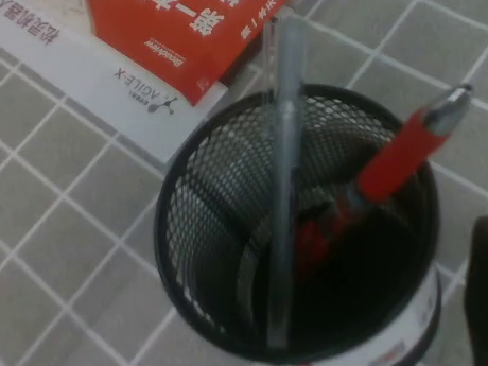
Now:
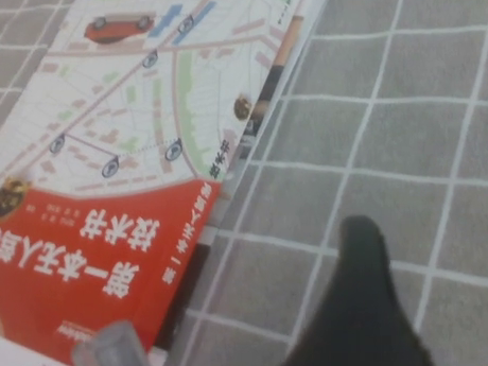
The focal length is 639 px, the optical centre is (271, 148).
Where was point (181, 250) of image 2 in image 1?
[261, 17]
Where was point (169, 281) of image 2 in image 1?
[244, 37]
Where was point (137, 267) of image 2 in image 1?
[222, 17]
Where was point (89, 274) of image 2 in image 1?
[179, 9]
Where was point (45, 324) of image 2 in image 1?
[133, 35]
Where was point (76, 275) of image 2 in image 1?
[168, 7]
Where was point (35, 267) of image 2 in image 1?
out of view
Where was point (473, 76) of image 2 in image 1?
out of view
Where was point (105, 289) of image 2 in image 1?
[191, 25]
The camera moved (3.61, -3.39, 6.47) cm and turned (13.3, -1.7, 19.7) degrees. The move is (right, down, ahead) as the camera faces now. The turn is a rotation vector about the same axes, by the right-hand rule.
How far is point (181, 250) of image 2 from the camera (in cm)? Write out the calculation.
Match in image 1: (261, 17)
Lens distortion: small
Corrected for the turn = (261, 17) rotated by (-13.3, 1.7, -19.7) degrees = (262, 172)
Disparity in x = 262 - 181 = 81 px
Pixels from centre = 262 - 271 = -9 px
Depth = (focal length · move right - pixels from centre · move ahead) / disparity = (639 · 3.61 - (-9) · 6.47) / 81 = (2306.79 - (-58.23)) / 81 = 2365.02 / 81 = 29.2 cm
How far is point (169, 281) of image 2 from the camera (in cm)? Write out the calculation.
Match in image 1: (244, 37)
Lens distortion: small
Corrected for the turn = (244, 37) rotated by (-13.3, 1.7, -19.7) degrees = (253, 196)
Disparity in y = 196 - 281 = -85 px
Pixels from centre = 196 - 148 = 48 px
Depth = (focal length · move down - pixels from centre · move ahead) / disparity = (639 · (-3.39) - 48 · 6.47) / (-85) = (-2166.21 - 310.56) / (-85) = -2476.77 / (-85) = 29.1 cm
